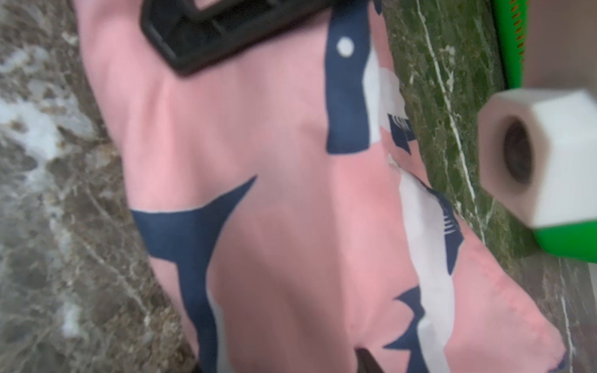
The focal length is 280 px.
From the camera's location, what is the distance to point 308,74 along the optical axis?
7.5 centimetres

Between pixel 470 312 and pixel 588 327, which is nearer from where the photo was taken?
pixel 470 312

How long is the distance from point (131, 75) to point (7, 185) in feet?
0.151

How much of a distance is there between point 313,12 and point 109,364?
110 millimetres

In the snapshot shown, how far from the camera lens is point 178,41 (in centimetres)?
7.7

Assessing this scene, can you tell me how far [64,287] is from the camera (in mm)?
79

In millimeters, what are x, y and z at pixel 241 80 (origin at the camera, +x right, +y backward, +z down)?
(-16, -78, -26)

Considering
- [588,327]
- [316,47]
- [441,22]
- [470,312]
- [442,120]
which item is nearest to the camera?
[316,47]

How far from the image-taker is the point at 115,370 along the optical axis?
0.269 feet

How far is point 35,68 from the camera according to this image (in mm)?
86

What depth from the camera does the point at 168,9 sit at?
0.076 m

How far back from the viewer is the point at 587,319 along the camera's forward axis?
0.356 meters

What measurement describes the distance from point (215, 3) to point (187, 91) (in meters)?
0.022

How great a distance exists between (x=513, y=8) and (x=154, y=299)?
39.3 centimetres

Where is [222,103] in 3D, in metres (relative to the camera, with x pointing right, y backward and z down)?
(-0.021, -0.079, -0.021)

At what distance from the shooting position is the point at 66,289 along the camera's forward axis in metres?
0.079

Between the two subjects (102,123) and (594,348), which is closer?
(102,123)

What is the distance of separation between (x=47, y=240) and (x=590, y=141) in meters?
0.142

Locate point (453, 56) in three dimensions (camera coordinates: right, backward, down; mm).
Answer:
(130, -256, -101)

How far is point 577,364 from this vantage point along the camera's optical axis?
1.022 feet

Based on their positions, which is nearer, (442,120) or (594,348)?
(442,120)

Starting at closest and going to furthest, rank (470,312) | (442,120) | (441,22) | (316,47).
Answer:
(316,47), (470,312), (442,120), (441,22)

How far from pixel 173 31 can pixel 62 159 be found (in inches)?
2.01
